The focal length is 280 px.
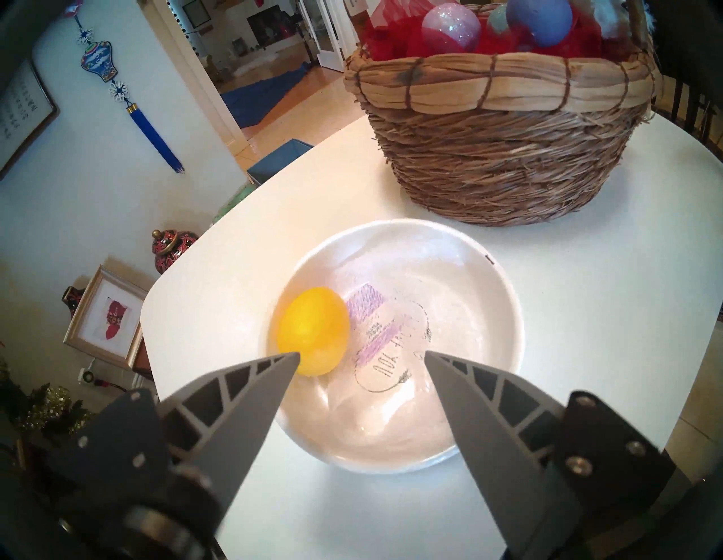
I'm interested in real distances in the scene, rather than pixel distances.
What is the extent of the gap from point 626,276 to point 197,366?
34.1 cm

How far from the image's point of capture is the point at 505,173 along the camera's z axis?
16.3cm

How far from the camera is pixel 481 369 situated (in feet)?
0.296

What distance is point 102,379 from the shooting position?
2.943 feet

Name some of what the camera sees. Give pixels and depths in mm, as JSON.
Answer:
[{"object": "low white bowl", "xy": [505, 314], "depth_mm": 134}, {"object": "yellow easter egg", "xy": [310, 336], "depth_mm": 149}]

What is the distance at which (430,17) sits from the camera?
0.495 ft

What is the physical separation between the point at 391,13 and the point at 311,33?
4.033m

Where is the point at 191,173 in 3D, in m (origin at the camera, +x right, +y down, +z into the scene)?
(-0.762, -0.476, 1.148)

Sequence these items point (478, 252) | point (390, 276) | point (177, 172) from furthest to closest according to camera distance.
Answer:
point (177, 172) > point (390, 276) > point (478, 252)

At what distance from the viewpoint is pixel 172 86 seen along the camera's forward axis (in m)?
0.934

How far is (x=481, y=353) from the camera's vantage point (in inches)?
5.86

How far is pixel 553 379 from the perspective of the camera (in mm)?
147

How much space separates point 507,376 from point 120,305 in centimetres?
126.0

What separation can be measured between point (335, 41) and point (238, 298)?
362.2 centimetres

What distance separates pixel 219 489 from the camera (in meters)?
0.064

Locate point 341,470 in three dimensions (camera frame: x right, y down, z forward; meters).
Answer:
(-0.012, 0.114, 0.153)

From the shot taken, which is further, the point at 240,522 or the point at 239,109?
the point at 239,109
